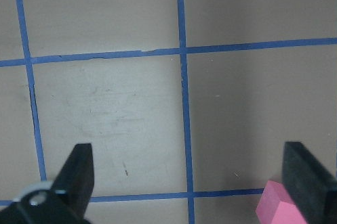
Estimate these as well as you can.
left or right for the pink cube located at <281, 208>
right
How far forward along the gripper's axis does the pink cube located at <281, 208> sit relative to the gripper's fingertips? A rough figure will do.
25cm
